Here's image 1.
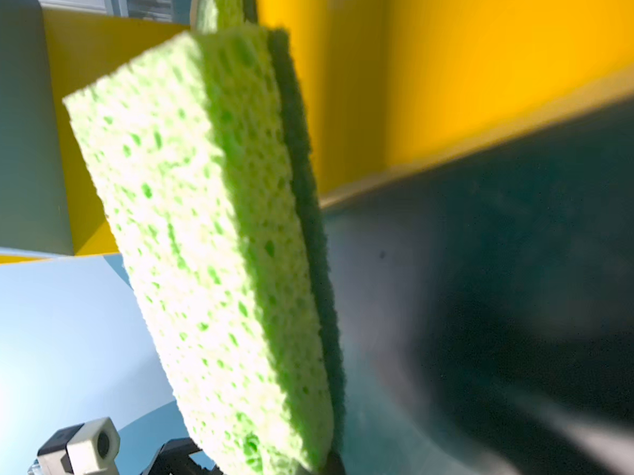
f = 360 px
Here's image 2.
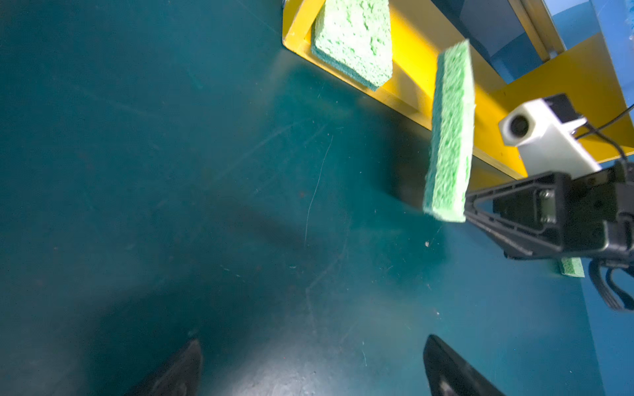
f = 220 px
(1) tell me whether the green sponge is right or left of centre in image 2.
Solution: Right
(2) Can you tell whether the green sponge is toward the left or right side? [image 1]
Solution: Left
